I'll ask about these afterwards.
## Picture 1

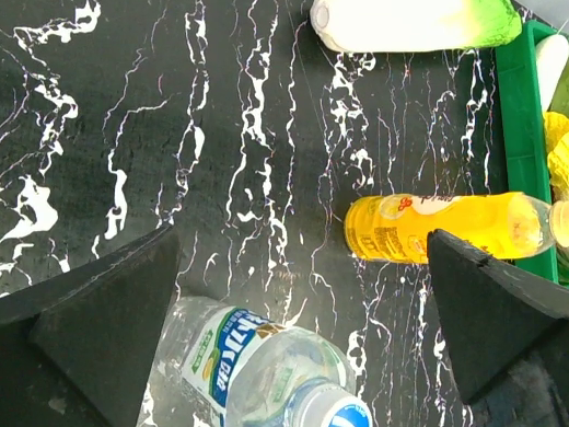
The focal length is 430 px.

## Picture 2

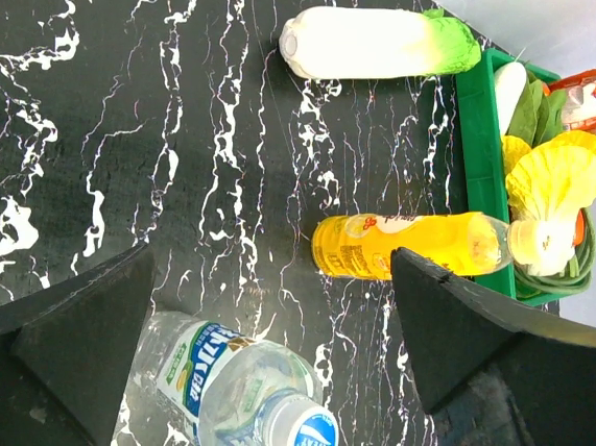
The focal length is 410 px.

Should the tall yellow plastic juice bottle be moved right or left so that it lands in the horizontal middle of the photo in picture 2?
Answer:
left
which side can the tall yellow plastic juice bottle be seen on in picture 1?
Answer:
right
